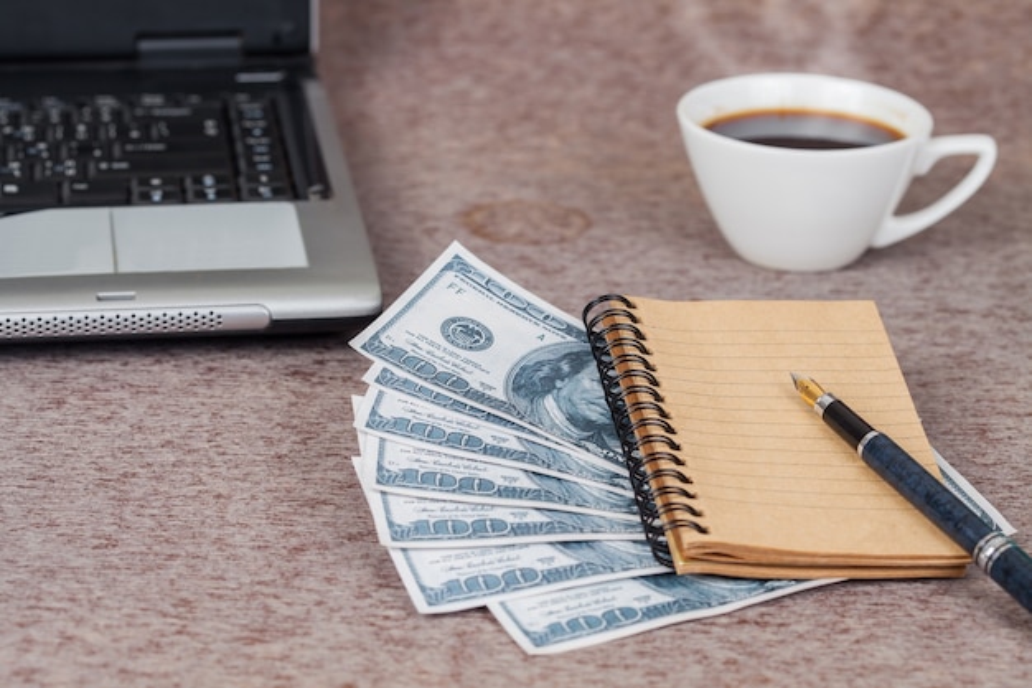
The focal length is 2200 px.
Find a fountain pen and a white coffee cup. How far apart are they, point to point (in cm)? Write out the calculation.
Fountain pen: pixel (927, 494), depth ≈ 68.3 cm
White coffee cup: pixel (820, 182), depth ≈ 84.3 cm
Offset in the image plane ≈ 10.9 cm
Depth offset = 84.3 - 68.3 = 16.0 cm
Distance = √(offset in the image plane² + depth offset²) = √(10.9² + 16.0²) = 19.4 cm
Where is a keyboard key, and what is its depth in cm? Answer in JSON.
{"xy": [96, 192], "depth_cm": 86.0}
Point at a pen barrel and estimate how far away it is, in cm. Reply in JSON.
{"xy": [925, 492], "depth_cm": 68.4}
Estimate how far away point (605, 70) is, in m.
1.113
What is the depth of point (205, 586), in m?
0.673
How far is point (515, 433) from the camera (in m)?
0.731
